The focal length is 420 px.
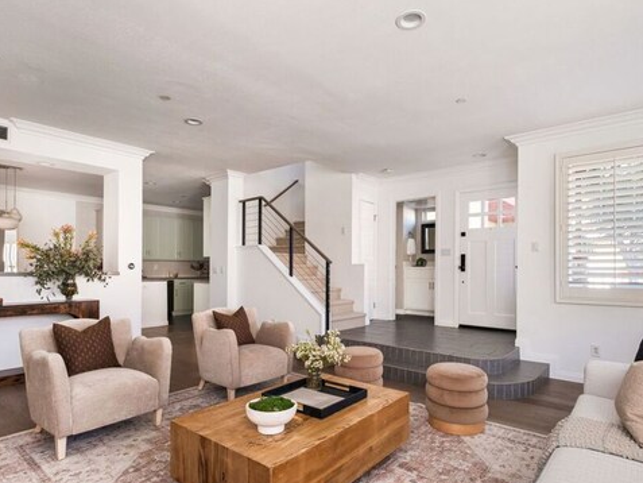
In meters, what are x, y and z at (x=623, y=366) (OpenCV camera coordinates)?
(1.96, 0.81, 2.69)

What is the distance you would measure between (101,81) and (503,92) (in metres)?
3.41

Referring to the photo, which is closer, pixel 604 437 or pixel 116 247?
pixel 604 437

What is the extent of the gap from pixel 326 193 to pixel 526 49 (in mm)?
4113

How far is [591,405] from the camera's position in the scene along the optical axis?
2.38 metres

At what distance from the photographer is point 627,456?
1734 mm

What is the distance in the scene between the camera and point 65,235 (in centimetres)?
470

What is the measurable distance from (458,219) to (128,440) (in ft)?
17.0

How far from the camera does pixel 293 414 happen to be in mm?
2134

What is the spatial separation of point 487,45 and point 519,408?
297cm

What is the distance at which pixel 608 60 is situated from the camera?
309cm

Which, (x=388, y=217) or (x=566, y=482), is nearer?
(x=566, y=482)

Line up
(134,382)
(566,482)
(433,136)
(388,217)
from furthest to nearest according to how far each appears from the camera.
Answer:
(388,217) > (433,136) > (134,382) > (566,482)

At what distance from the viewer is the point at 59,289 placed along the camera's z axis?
471 centimetres

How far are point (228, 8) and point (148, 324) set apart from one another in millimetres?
6697

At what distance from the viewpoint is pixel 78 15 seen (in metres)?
2.56

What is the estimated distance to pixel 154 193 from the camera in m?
8.49

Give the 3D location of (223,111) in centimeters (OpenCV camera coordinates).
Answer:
(-97, -128, 415)

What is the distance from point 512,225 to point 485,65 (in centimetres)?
335

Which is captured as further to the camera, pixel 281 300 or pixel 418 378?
pixel 281 300

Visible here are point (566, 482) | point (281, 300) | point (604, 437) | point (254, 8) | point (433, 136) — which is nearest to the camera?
point (566, 482)

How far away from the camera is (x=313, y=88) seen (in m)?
3.60

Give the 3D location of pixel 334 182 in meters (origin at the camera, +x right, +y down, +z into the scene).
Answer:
(0.22, -0.94, 6.74)
